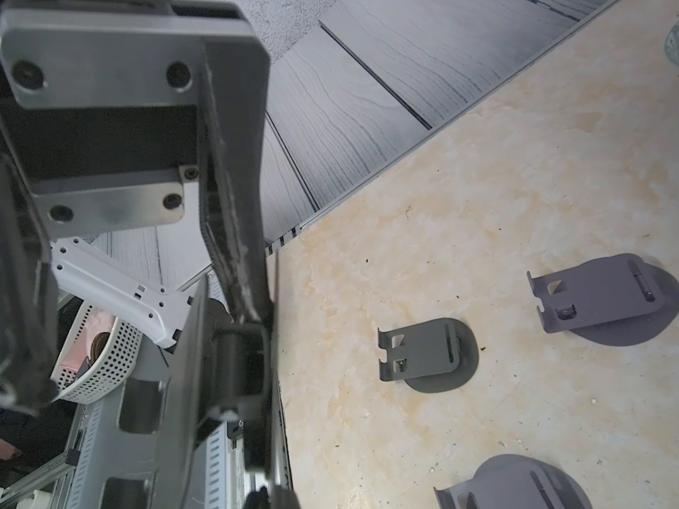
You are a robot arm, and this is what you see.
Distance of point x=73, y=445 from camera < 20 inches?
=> no
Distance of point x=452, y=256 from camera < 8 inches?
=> no
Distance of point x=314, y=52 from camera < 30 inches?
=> yes
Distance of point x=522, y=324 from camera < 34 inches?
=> yes
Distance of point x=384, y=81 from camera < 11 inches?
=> no
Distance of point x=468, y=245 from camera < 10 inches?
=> no
